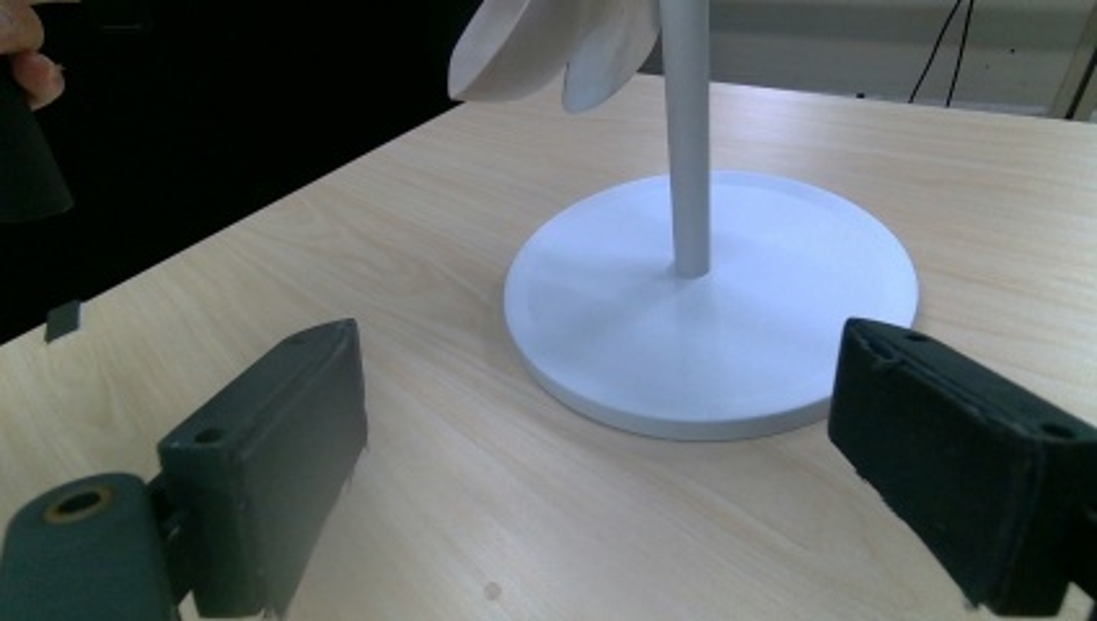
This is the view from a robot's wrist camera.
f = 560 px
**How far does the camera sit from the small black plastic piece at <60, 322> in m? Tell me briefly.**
Looks like 0.398 meters.

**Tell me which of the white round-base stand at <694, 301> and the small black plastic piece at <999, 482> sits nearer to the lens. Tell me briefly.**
The small black plastic piece, it seems.

